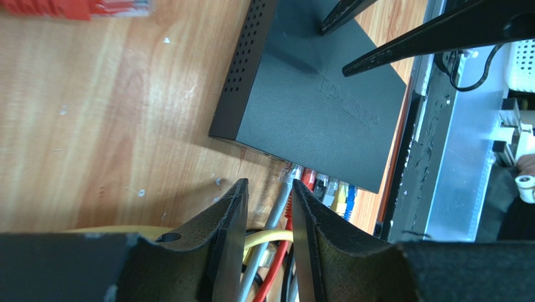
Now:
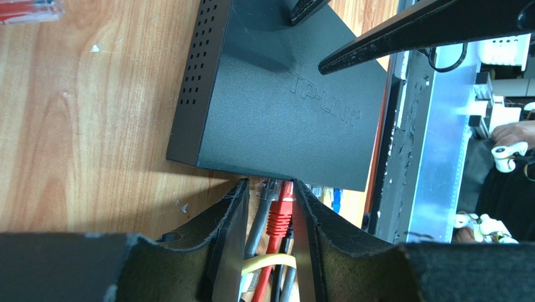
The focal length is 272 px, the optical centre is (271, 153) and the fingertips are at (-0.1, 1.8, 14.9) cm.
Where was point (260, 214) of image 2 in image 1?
[281, 196]
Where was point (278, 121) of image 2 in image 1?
[304, 114]
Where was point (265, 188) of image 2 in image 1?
[287, 173]
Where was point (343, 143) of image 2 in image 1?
[360, 143]
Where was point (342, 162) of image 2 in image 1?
[358, 160]
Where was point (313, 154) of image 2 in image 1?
[332, 149]
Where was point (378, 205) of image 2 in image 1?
[391, 214]
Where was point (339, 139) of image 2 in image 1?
[356, 140]
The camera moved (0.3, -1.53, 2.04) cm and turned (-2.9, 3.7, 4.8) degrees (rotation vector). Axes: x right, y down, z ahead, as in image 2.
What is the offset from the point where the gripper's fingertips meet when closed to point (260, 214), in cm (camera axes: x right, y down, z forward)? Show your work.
Same point in image 1: (281, 196)
Lens distortion: small
With the camera's turn undone = (281, 196) rotated by (2.9, -3.7, -4.8) degrees = (266, 182)
Disparity in y = 182 - 214 = -32 px
Pixels from centre = 182 - 153 = 29 px
Depth = (focal length · move down - pixels from centre · move ahead) / disparity = (272 · (-1.53) - 29 · 2.04) / (-32) = (-416.16 - 59.16) / (-32) = -475.32 / (-32) = 14.9 cm
Right of the camera = (x - centre x) · depth / focal length = (260 - 271) · 14.9 / 272 = -0.6 cm
Down from the camera = (y - centre y) · depth / focal length = (214 - 153) · 14.9 / 272 = 3.3 cm
Offset = (right, down, depth) - fingertips = (-0.6, 3.3, 14.9) - (-0.1, 1.8, 14.9) = (-0.5, 1.5, 0.0) cm
Between the fingers? yes
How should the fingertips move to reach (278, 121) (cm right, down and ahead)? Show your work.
Same point in image 1: (304, 114)
Lens distortion: small
With the camera's turn undone = (304, 114) rotated by (2.9, -3.7, -4.8) degrees = (283, 98)
Disparity in y = 98 - 121 = -23 px
Pixels from centre = 98 - 153 = -55 px
Depth = (focal length · move down - pixels from centre · move ahead) / disparity = (272 · (-1.53) - (-55) · 2.04) / (-23) = (-416.16 - (-112.2)) / (-23) = -303.96 / (-23) = 13.2 cm
Right of the camera = (x - centre x) · depth / focal length = (278 - 271) · 13.2 / 272 = 0.3 cm
Down from the camera = (y - centre y) · depth / focal length = (121 - 153) · 13.2 / 272 = -1.6 cm
Offset = (right, down, depth) - fingertips = (0.3, -1.6, 13.2) - (-0.1, 1.8, 14.9) = (0.4, -3.4, -1.7) cm
Between the fingers? no
